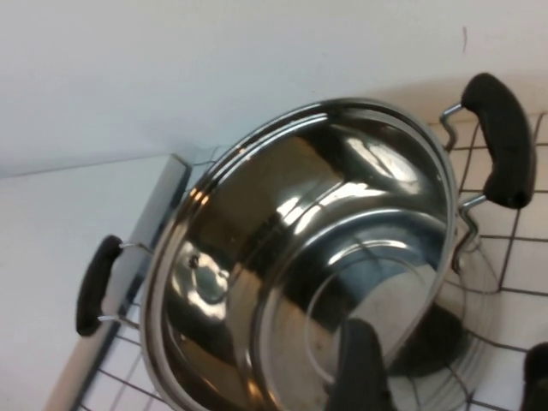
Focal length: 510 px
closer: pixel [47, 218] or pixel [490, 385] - pixel [490, 385]
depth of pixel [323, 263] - 461 millimetres
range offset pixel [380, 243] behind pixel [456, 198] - 166 millimetres
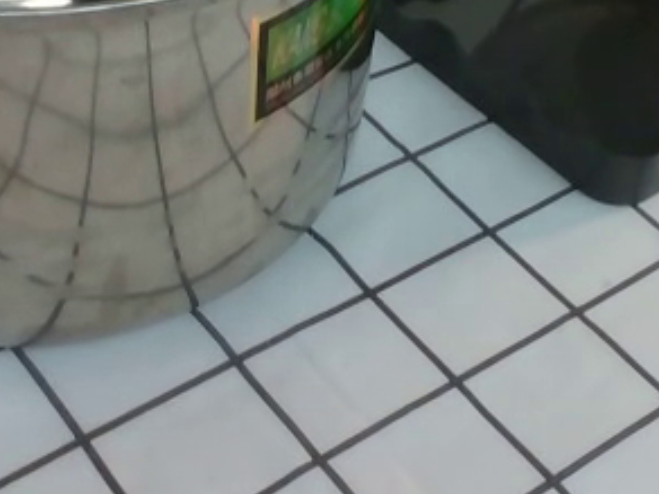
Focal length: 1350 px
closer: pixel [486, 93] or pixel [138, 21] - pixel [138, 21]
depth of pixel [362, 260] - 403 millimetres
